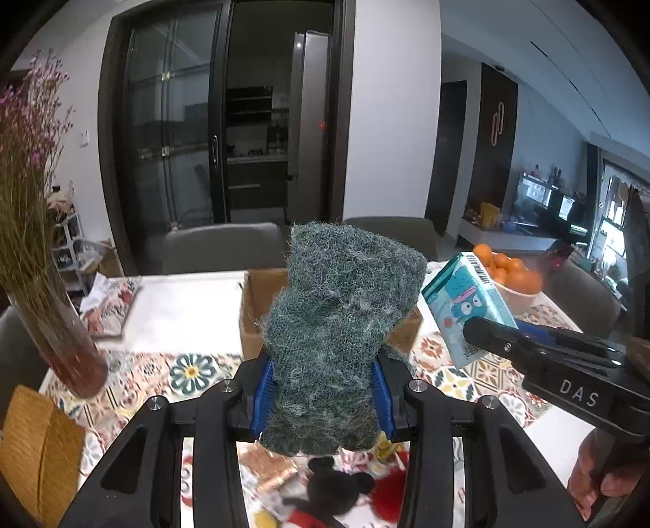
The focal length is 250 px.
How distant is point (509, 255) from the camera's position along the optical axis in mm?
2452

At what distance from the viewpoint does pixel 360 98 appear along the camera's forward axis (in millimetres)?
1145

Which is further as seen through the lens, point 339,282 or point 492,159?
point 492,159

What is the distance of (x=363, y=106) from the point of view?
3.857 ft

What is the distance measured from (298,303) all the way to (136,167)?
177.6 centimetres

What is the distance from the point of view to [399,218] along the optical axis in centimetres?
82.4

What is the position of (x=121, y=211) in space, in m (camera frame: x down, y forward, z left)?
(-0.443, 1.267, 1.377)

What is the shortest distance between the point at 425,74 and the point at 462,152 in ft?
5.413

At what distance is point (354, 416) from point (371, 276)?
64mm

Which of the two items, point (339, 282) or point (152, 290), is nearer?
point (339, 282)

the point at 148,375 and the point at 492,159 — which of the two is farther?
the point at 492,159

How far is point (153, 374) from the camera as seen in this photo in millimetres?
360

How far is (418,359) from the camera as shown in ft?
1.436

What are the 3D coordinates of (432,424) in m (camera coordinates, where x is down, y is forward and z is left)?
(0.043, 0.058, -0.032)

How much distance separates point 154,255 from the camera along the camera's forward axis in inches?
60.95

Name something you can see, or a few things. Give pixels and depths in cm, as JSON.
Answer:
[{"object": "black mouse plush", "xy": [337, 487], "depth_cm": 20.9}]

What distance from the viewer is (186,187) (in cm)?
135.9

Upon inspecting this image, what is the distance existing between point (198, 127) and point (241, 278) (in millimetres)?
1149
